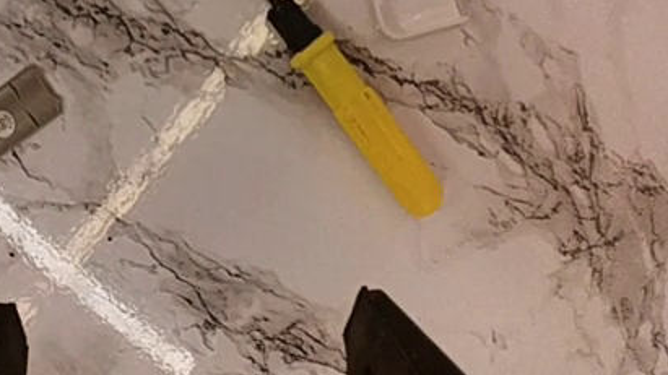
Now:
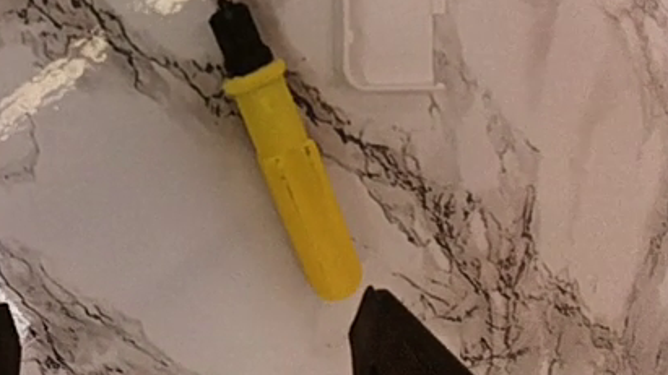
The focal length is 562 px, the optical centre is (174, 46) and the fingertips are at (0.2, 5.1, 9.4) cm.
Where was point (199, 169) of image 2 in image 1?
[290, 134]
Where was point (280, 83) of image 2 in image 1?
[332, 49]
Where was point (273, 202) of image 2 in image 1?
[356, 147]
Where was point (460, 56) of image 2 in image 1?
out of view
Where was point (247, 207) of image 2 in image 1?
[336, 156]
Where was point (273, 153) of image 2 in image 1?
[341, 104]
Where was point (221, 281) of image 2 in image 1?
[331, 222]
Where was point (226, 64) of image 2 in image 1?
[289, 46]
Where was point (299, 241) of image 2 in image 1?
[383, 171]
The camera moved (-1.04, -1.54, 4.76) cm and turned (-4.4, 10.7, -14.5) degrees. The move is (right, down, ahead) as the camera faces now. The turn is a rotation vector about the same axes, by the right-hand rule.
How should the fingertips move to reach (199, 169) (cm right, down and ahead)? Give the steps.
In image 1: (290, 134)
Lens distortion: small
Corrected for the turn = (290, 134) rotated by (4.4, -10.7, 14.5) degrees = (164, 102)
Shift in y = 102 - 169 = -67 px
Pixels from centre = 102 - 46 = 56 px
Depth = (focal length · move down - pixels from centre · move ahead) / shift = (562 · (-1.54) - 56 · 4.76) / (-67) = (-865.48 - 266.56) / (-67) = -1132.04 / (-67) = 16.9 cm
Right of the camera = (x - centre x) · depth / focal length = (199 - 174) · 16.9 / 562 = 0.8 cm
Down from the camera = (y - centre y) · depth / focal length = (169 - 46) · 16.9 / 562 = 3.7 cm
Offset = (right, down, depth) - fingertips = (0.8, 3.7, 16.9) - (0.2, 5.1, 9.4) = (0.6, -1.4, 7.5) cm
Between the fingers? no
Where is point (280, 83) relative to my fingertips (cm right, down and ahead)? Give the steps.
In image 1: (332, 49)
Lens distortion: too large to triangulate
Estimated depth ≈ 15.7 cm
Right of the camera = (x - centre x) · depth / focal length = (280 - 174) · 15.7 / 562 = 3.0 cm
Down from the camera = (y - centre y) · depth / focal length = (83 - 46) · 15.7 / 562 = 1.0 cm
Offset = (right, down, depth) - fingertips = (3.0, 1.0, 15.7) - (0.2, 5.1, 9.4) = (2.8, -4.1, 6.3) cm
Between the fingers? no
